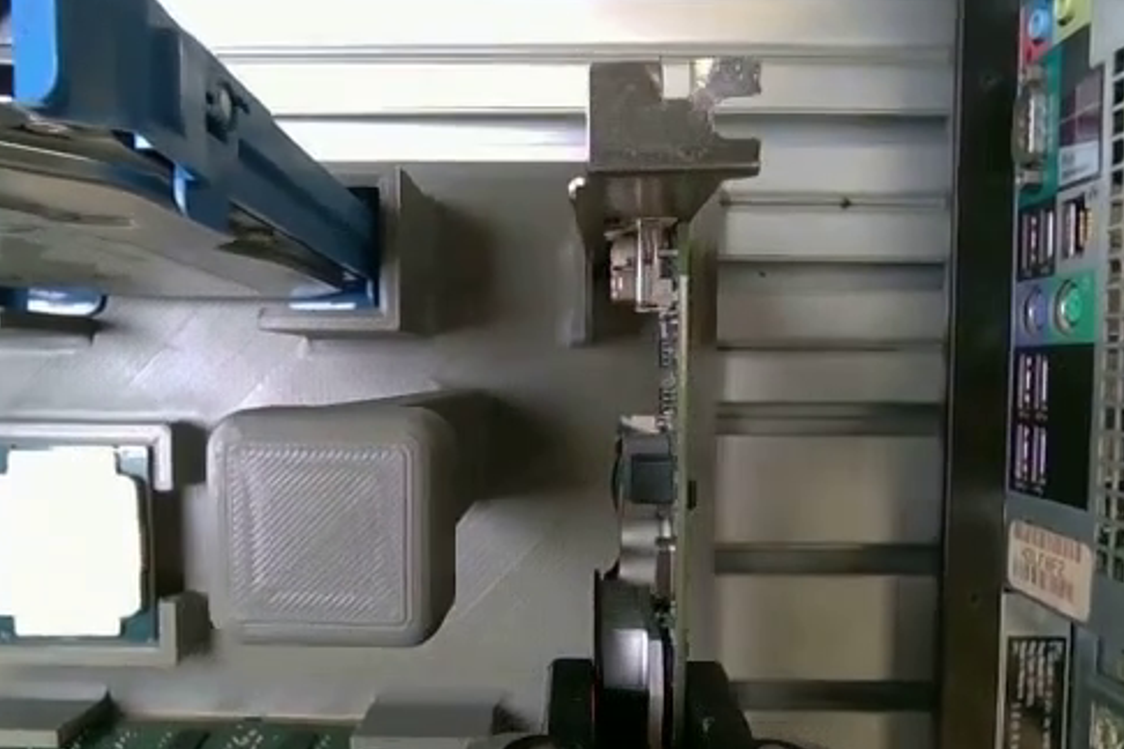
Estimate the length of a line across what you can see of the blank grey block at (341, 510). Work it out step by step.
Physical size ≈ 2.8 cm
Edge pixels: (341, 408), (341, 643)
Apparent size = 643 − 408 = 235 px
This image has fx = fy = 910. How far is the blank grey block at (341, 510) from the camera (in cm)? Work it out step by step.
Distance = focal length × physical size ÷ apparent size = 910 × 2.8 ÷ 235 = 10.8 cm
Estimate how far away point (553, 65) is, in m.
0.250
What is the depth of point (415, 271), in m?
0.222
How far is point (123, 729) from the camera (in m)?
0.247
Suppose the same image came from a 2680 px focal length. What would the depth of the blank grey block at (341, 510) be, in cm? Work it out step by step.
Distance = focal length × physical size ÷ apparent size = 2680 × 2.8 ÷ 235 = 31.9 cm
